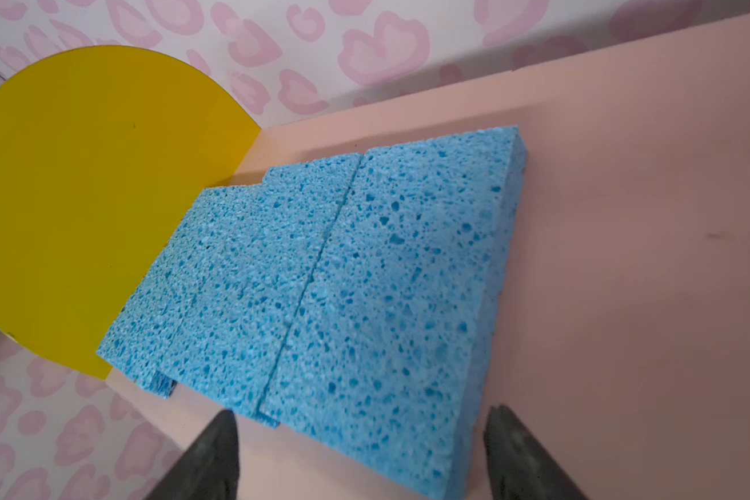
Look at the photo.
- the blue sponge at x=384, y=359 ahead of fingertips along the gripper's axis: 1.2 inches
